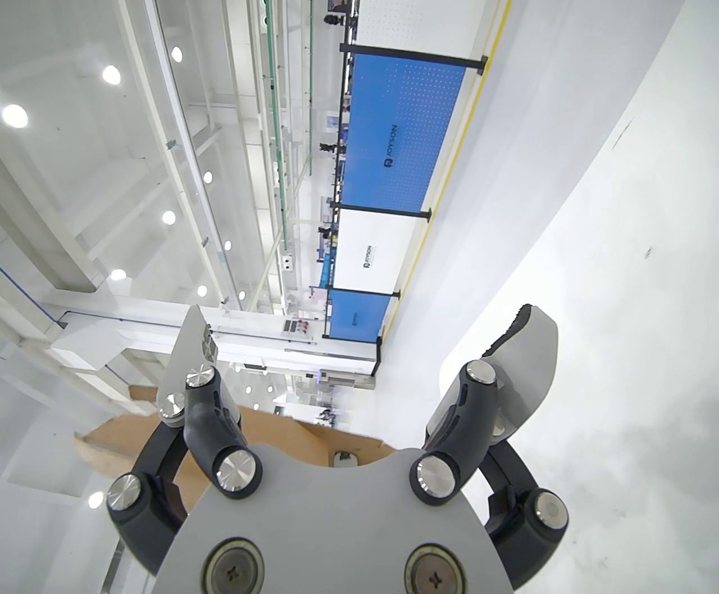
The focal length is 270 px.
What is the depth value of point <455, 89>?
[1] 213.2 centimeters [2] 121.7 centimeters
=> [1]
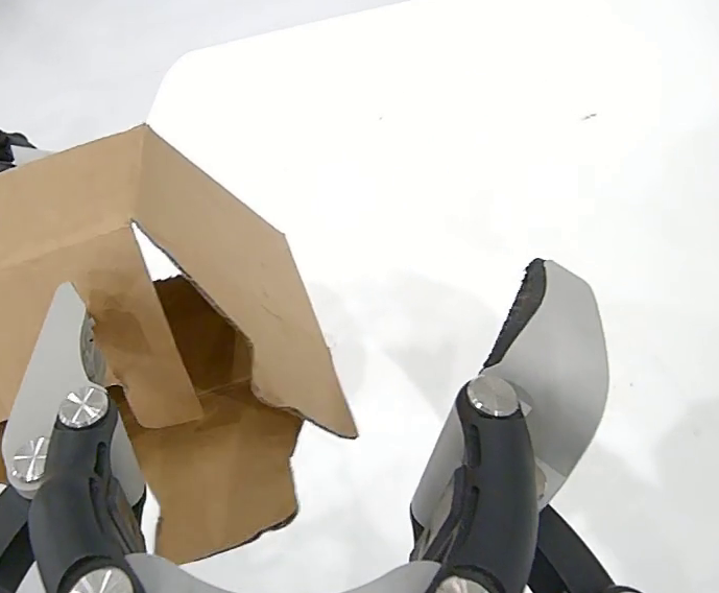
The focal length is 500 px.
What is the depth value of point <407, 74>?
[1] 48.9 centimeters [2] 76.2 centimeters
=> [1]
